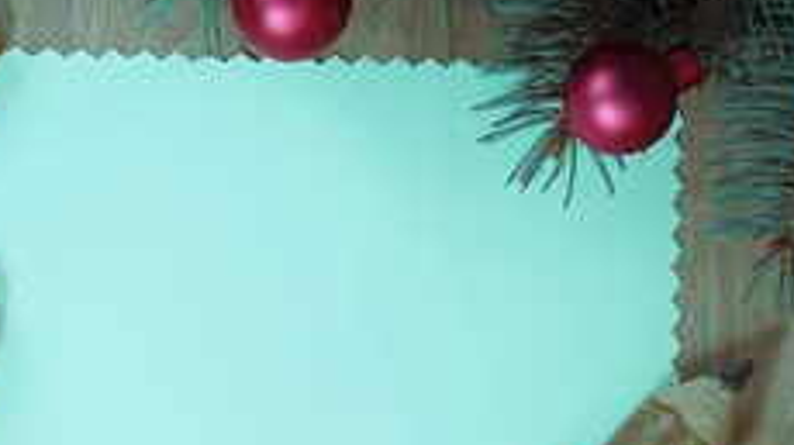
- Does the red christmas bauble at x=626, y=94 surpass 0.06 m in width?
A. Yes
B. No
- B
